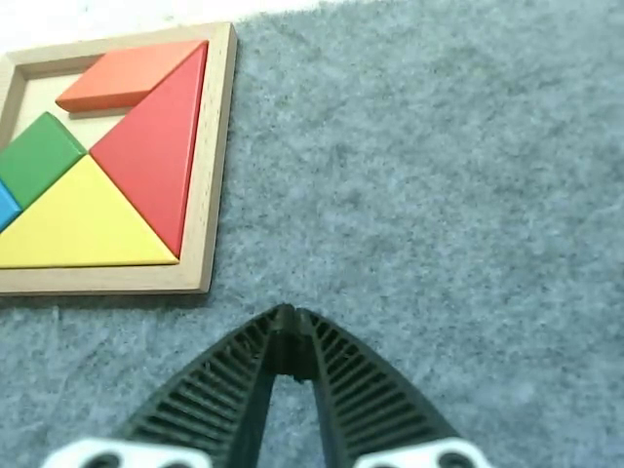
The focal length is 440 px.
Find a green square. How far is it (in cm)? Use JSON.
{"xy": [35, 160], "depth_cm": 18.9}
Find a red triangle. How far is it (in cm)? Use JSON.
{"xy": [146, 153], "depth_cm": 17.9}
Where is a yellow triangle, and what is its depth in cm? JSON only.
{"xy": [81, 224], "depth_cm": 17.5}
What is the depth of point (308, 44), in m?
0.193
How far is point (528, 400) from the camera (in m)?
0.134
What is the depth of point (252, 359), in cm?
10.5
